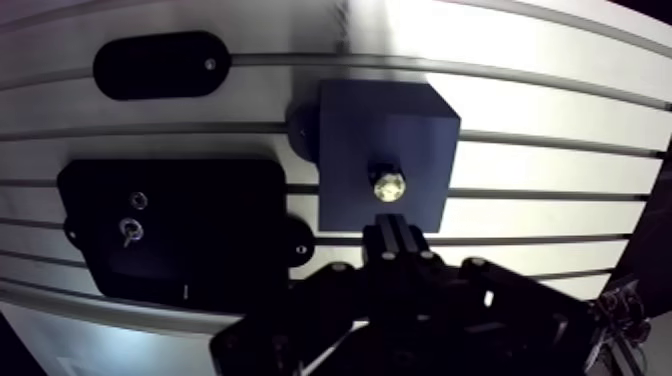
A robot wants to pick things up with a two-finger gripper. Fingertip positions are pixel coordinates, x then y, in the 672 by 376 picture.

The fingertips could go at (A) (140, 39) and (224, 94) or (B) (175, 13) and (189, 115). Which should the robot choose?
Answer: B

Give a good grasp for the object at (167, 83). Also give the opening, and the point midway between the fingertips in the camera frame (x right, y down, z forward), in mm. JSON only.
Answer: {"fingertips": [[161, 123], [171, 5]], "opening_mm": 88, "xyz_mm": [-108, -87, 240]}

